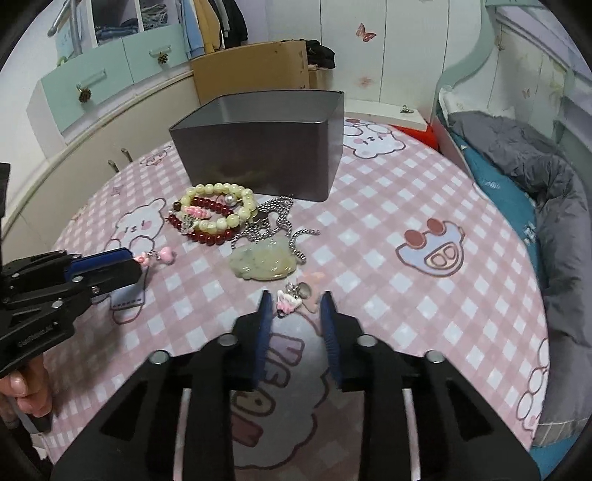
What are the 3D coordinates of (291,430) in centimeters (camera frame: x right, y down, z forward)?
(-0.2, 9.3, 8.4)

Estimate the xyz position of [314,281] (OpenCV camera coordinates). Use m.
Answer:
(0.011, 0.025, 0.138)

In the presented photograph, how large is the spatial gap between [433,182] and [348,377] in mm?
199

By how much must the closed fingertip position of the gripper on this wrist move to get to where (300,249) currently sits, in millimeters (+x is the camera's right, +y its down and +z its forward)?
(2, -31, 25)

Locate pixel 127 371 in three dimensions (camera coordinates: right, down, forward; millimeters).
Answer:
(-111, 86, 101)

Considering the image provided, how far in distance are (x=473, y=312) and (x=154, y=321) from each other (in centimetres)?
21.1

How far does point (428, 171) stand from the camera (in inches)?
7.83

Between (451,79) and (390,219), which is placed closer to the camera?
(390,219)

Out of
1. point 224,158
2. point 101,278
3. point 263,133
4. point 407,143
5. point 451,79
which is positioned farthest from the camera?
point 451,79

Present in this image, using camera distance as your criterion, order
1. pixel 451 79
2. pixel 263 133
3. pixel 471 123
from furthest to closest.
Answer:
pixel 451 79, pixel 471 123, pixel 263 133

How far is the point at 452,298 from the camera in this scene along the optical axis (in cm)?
12.0

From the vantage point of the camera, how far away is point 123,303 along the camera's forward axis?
0.442 feet

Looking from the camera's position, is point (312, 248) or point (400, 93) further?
point (400, 93)

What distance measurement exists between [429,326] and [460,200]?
0.133 meters

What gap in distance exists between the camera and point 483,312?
109 mm

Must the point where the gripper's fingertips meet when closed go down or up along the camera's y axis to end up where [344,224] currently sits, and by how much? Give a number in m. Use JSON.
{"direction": "up", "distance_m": 0.048}

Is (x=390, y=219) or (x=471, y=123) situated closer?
(x=390, y=219)

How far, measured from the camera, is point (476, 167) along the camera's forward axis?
694 mm

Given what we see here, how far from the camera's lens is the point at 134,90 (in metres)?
0.594

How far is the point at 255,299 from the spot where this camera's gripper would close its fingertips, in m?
0.025

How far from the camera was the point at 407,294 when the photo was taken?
0.126 meters

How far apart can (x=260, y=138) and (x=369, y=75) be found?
4.798 feet

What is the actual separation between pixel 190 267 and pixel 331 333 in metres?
0.112

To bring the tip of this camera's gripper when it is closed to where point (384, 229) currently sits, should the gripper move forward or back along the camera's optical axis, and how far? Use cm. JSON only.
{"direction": "forward", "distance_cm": 3.0}

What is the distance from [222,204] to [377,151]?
0.169 metres

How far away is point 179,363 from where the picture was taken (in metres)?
0.069

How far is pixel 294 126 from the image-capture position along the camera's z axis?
0.136 m
